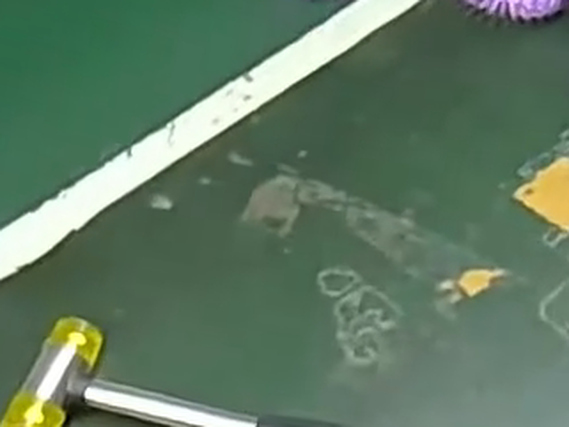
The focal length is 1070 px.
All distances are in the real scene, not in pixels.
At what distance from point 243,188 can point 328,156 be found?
52 mm

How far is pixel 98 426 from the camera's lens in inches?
19.47

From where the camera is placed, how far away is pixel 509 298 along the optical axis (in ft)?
1.725

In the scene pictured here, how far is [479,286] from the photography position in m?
0.533

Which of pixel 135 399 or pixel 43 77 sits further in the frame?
pixel 43 77

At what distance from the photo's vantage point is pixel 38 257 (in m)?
0.568

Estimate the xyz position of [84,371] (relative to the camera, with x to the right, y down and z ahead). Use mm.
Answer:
(-91, 73, 499)

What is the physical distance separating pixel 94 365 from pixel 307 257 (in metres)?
0.121

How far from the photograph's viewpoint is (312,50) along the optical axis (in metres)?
0.674

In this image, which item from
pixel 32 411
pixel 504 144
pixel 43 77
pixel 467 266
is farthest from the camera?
pixel 43 77

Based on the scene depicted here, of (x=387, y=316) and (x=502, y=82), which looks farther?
(x=502, y=82)

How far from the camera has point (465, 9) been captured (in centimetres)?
67.5

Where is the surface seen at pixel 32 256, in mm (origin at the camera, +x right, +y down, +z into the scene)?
(-130, 23, 574)

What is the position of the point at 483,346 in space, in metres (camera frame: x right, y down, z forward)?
(0.096, 0.064, 0.507)

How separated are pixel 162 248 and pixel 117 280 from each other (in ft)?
0.096

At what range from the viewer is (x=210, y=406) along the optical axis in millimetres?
490

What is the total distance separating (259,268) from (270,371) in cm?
6.2

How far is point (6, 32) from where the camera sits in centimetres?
77.5

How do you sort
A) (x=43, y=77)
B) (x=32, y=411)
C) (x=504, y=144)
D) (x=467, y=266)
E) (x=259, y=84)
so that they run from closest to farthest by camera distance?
(x=32, y=411) < (x=467, y=266) < (x=504, y=144) < (x=259, y=84) < (x=43, y=77)

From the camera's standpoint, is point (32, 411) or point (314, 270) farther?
point (314, 270)

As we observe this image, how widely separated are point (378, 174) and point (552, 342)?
5.60 inches

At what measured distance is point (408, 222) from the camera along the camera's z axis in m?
0.566

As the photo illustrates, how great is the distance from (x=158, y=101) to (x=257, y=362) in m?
0.276
